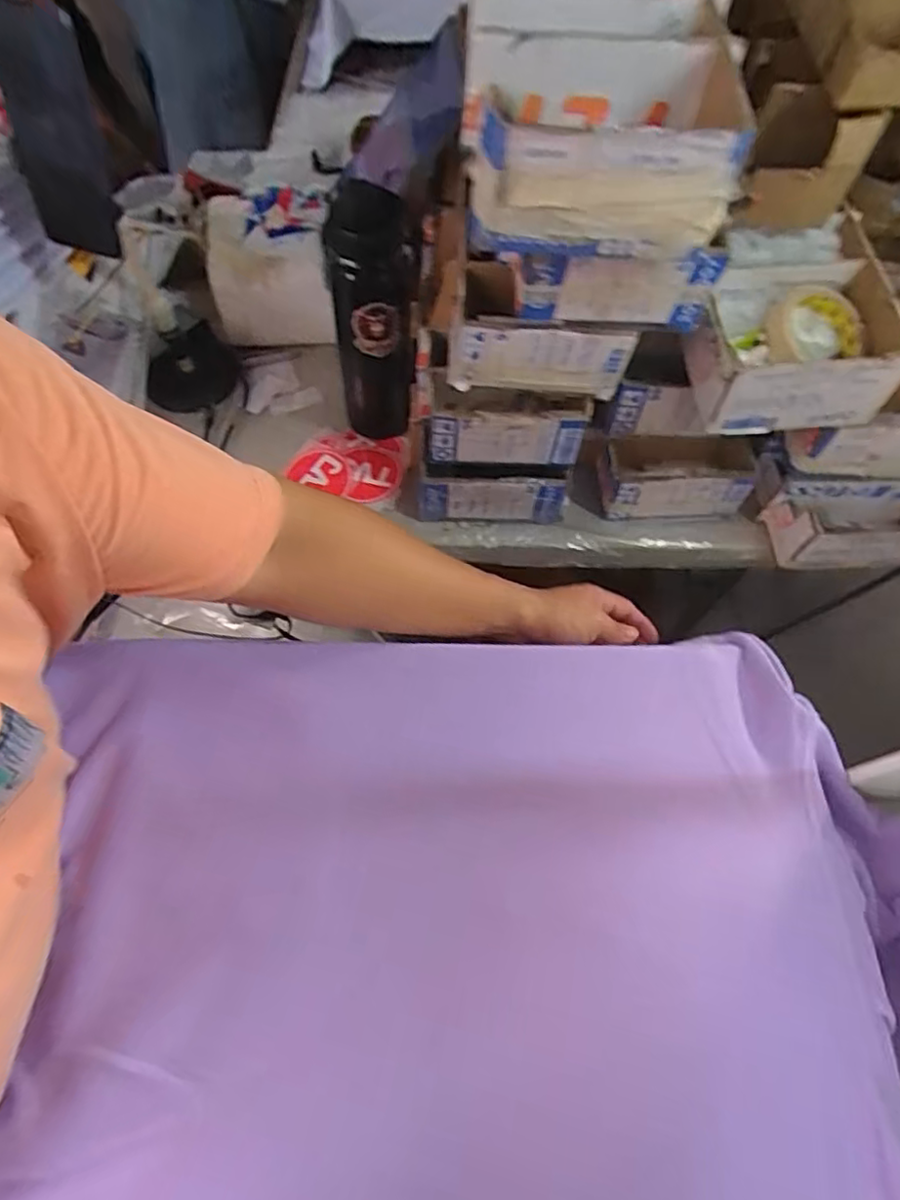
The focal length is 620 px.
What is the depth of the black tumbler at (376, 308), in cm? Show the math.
Opposite edges: (365, 180), (387, 440)
Physical size ~ 27.2 cm
Size in pixels = sqrt((387 - 365)**2 + (440 - 180)**2) = 261 px
Distance from the camera = focal length * physical size / size in pixels = 620 * 27.2 / 261 = 64.6 cm
